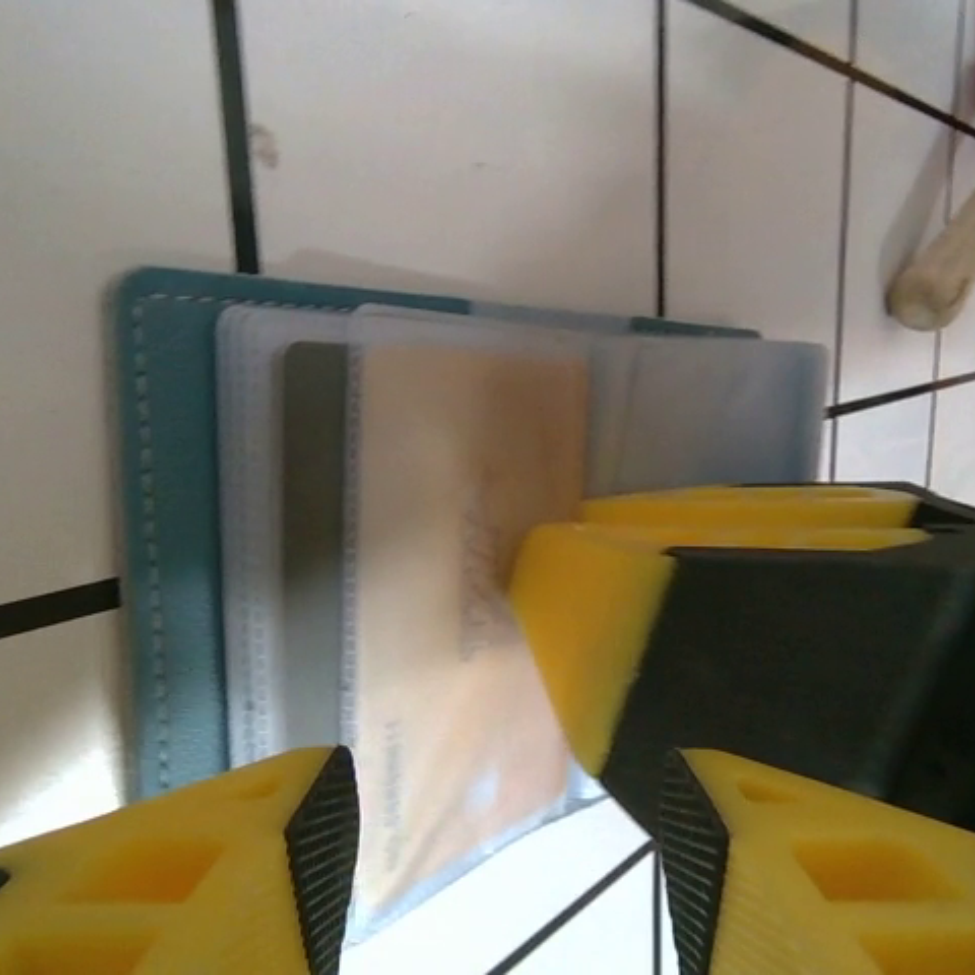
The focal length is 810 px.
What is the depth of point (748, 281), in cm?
20.5
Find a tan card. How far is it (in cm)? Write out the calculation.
Position in the image: (472, 431)
Edge pixels: (450, 865), (472, 350)
Size in the image = sqrt((472 - 450)^2 + (865 - 350)^2) = 515 px
Actual size: about 8.7 cm
Distance from the camera = focal length * actual size / size in the image = 810 * 8.7 / 515 = 13.7 cm
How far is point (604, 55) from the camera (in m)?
0.15
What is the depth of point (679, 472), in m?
0.17
